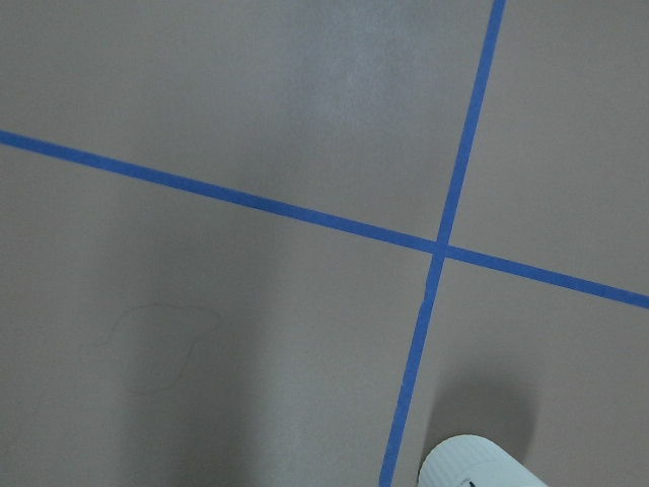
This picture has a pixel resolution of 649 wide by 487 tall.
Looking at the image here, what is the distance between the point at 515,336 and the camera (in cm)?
36.7

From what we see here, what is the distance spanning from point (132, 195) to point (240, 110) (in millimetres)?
104

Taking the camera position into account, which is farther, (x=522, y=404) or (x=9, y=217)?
(x=522, y=404)

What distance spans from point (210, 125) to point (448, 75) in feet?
0.621

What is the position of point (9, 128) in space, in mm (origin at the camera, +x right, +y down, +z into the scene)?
(-236, -85, 348)

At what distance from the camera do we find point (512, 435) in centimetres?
36.3

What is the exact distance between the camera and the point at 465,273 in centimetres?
36.7

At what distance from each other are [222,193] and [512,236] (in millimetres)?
228

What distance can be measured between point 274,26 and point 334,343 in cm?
24.7

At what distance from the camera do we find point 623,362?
37.1cm

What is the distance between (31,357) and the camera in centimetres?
34.1

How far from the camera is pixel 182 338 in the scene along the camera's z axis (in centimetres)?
35.0

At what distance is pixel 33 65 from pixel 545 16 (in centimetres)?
40.1

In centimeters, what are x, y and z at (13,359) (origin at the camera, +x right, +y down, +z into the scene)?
(-22.7, 8.6, 34.0)

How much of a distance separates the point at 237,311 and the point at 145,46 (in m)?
0.212

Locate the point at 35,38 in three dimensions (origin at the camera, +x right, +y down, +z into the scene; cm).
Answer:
(-22.1, -15.5, 35.5)

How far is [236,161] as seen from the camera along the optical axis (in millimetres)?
356

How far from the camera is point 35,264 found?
343mm

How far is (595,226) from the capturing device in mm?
373
